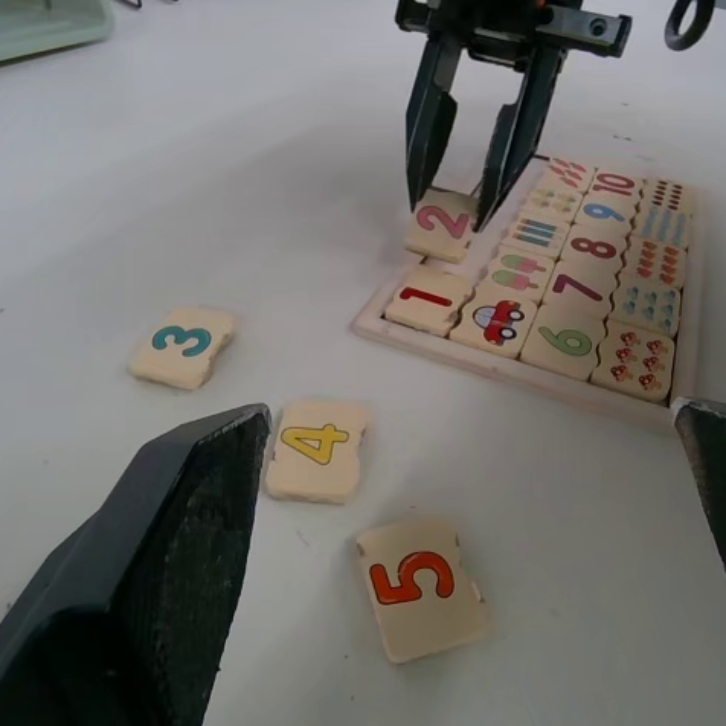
The tile near (429,607) width? Tell me briefly.
Around 1.0 inches across.
Compare the depth of the puzzle board near (372,325) and the tile near (429,607). Which is farther? Tell me briefly.
Looks like the puzzle board.
